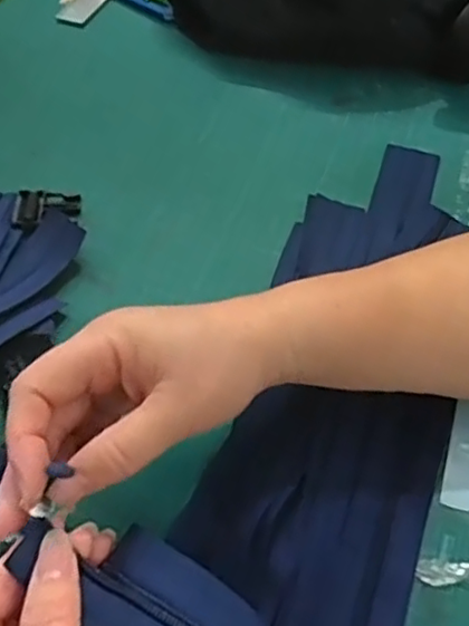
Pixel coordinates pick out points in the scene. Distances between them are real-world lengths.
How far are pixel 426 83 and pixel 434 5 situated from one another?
2.39 inches

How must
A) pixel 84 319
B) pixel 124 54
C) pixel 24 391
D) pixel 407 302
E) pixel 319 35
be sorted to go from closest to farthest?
pixel 24 391 < pixel 407 302 < pixel 84 319 < pixel 319 35 < pixel 124 54

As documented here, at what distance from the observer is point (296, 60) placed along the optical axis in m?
0.513

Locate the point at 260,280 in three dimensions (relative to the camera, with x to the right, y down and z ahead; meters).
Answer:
(0.017, -0.021, 0.435)

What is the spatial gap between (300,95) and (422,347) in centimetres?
26.0

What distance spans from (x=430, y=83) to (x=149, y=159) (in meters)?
0.228

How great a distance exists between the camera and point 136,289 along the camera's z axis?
1.444 ft

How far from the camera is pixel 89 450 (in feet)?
0.971

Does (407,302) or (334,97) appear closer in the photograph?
(407,302)

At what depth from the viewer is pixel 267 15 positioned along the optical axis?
0.496 m

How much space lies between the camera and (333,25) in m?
0.476

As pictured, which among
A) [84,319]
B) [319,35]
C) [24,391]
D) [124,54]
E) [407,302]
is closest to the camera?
[24,391]

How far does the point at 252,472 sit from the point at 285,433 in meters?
0.025

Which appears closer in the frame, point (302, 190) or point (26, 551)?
point (26, 551)

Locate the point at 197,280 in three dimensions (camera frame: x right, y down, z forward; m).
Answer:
(-0.024, -0.022, 0.443)

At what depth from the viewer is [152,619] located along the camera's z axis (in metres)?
0.283

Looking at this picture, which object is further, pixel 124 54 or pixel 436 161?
pixel 124 54

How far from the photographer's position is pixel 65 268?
441 mm

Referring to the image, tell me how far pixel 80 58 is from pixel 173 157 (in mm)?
148

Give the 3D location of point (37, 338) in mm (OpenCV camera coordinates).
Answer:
(-114, 13, 417)

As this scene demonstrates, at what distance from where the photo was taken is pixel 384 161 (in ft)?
1.540

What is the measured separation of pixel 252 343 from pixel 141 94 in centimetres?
28.8

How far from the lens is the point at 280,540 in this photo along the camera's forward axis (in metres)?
0.338
